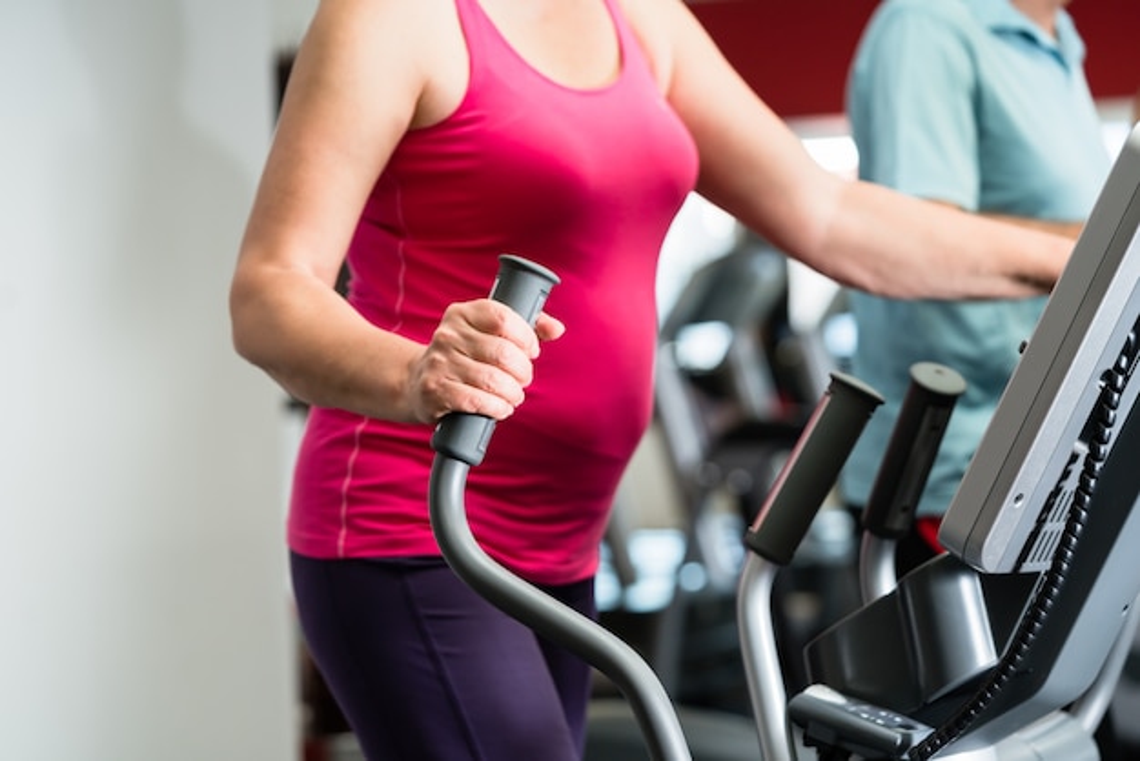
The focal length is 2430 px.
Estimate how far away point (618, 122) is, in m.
2.009
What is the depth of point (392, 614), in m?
1.948
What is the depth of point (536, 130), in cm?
194.3
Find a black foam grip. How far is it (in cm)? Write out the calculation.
Location: (529, 304)
Edges: (454, 457), (532, 263)
Span in the image = sqrt((532 - 454)^2 + (457 - 263)^2) = 209 px
True span ≈ 14.0 cm
Depth = focal length * true span / span in the image = 2430 * 14.0 / 209 = 162.8 cm
